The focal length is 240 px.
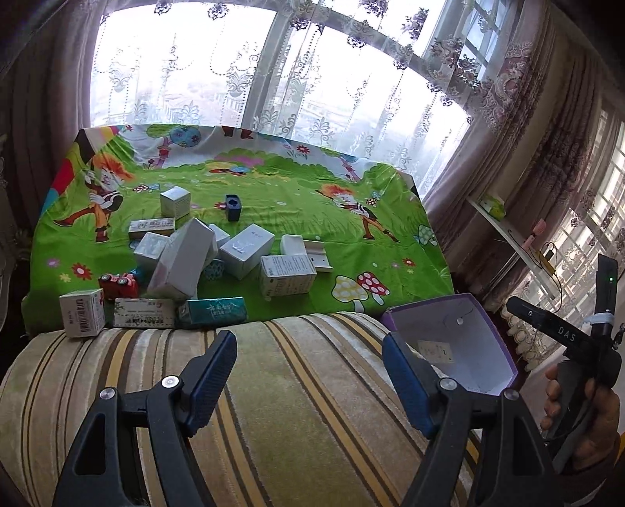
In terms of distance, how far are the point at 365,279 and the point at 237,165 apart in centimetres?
46.0

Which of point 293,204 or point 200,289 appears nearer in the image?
point 200,289

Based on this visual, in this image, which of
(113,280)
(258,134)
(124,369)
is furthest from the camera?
(258,134)

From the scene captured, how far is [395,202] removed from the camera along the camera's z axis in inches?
25.59

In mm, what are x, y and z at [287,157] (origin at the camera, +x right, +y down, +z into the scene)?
(-76, -300, 709)

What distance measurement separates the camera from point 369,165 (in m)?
0.770

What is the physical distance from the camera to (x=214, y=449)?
0.320ft

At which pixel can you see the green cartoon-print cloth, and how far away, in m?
(312, 218), 0.508 m

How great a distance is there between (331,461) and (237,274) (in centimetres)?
25.8

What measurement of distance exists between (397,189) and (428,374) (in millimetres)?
658

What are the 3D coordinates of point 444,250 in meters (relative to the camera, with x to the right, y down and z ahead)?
(0.822, -0.029, 1.350)

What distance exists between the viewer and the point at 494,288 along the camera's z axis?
141.0cm

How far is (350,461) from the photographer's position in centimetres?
10.5

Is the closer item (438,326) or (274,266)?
(274,266)

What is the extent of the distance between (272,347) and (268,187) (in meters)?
0.435

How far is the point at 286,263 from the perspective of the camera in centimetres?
31.7

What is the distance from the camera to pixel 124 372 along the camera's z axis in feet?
0.410

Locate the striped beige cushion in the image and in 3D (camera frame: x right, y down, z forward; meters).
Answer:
(273, 410), at (-0.025, 0.103, 0.134)

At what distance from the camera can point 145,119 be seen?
21.58 inches
